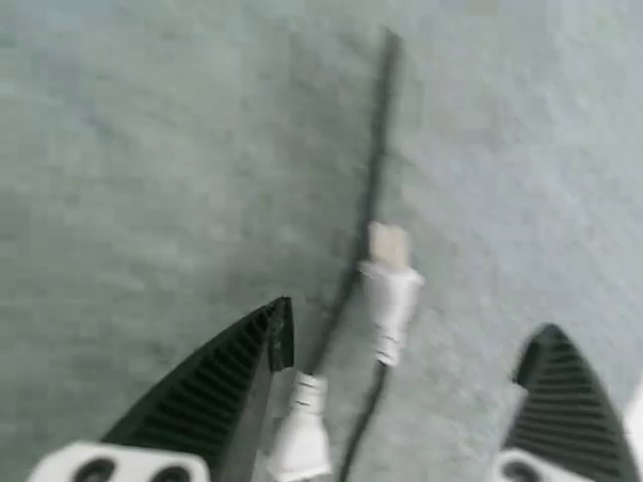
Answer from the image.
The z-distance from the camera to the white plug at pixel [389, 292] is 0.179 m.
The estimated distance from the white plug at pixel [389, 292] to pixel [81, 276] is 0.107 m.
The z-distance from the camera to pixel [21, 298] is 0.122 m.
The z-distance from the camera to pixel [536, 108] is 0.255 m.
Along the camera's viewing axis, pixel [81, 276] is 0.129 m out.
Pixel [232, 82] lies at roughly 0.144 m from the camera.
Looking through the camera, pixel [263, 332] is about 0.116 m away.
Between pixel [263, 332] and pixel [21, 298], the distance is 0.067 m.
